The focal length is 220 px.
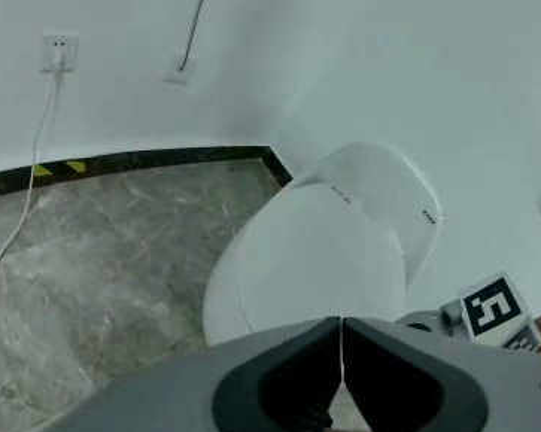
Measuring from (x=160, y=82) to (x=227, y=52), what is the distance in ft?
0.76

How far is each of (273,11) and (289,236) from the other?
71.5 centimetres

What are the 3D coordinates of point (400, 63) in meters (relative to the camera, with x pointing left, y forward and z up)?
(-0.464, 0.667, 0.610)

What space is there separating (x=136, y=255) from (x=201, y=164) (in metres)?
0.52

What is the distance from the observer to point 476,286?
172 millimetres

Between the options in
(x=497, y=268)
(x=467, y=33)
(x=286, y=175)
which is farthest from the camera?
(x=286, y=175)

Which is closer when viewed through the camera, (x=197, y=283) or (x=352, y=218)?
(x=352, y=218)

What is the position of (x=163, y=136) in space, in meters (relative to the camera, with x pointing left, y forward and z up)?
(0.413, 0.834, 0.290)

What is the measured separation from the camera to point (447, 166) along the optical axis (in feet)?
2.14

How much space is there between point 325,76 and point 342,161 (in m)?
0.60

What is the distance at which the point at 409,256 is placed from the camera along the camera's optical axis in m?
0.54

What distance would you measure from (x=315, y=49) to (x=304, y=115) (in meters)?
0.31

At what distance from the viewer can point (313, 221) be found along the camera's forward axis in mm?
454

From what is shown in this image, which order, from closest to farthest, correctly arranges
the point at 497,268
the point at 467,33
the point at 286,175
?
the point at 467,33
the point at 497,268
the point at 286,175

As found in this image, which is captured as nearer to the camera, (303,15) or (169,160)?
(303,15)

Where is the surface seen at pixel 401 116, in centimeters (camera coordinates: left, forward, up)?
(-49.2, 72.9, 40.0)

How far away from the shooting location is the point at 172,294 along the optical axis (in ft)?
2.22

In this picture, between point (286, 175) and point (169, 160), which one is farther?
point (286, 175)

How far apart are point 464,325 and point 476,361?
212 millimetres

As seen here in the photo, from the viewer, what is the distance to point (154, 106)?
2.316ft

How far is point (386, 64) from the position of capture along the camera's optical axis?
705mm

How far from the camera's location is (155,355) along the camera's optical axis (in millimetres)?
552

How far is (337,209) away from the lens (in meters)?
0.51
